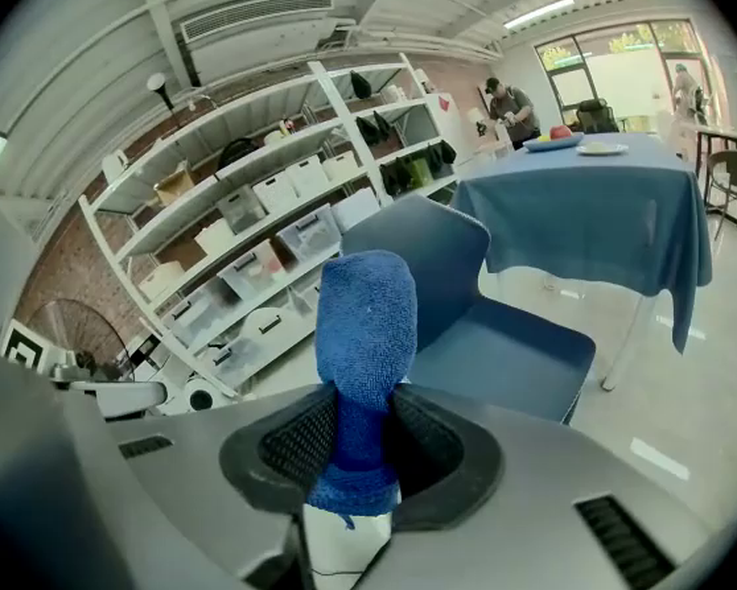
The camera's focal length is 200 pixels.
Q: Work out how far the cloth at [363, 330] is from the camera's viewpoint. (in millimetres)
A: 106
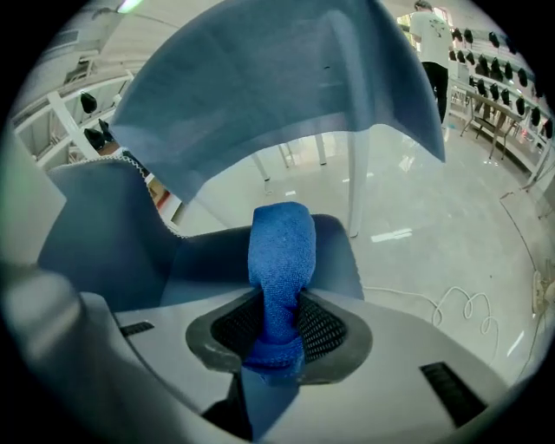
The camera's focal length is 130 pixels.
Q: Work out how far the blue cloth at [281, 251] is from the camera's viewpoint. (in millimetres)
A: 104
